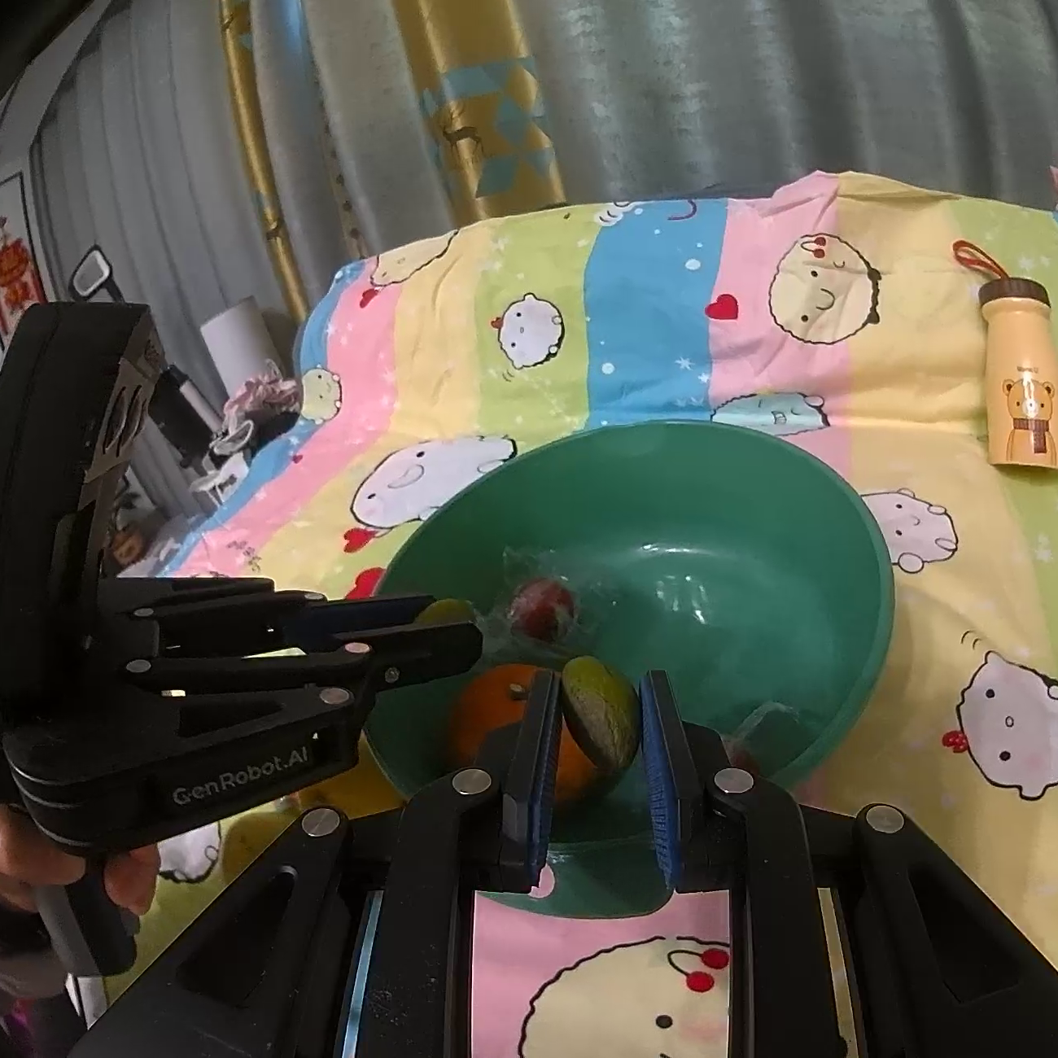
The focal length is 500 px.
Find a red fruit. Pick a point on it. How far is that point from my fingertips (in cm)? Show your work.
Where the fingertips would meet: pixel (602, 695), depth: about 12.9 cm
Red fruit: pixel (541, 611), depth: about 24.7 cm
Ahead = object depth - fingertip depth = 24.7 - 12.9 = 11.8 cm
Right of the fingertips: about -2.9 cm
Down from the fingertips: about -0.9 cm
Total distance = sqrt(ahead^2 + right^2 + down^2) = sqrt(11.8^2 + (-2.9)^2 + (-0.9)^2) = 12.2 cm
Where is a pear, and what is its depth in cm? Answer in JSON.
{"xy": [600, 703], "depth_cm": 11.3}
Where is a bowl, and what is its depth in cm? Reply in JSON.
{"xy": [713, 553], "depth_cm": 26.2}
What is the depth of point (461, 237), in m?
0.482
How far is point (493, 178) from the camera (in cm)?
70.0
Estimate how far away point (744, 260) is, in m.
0.358
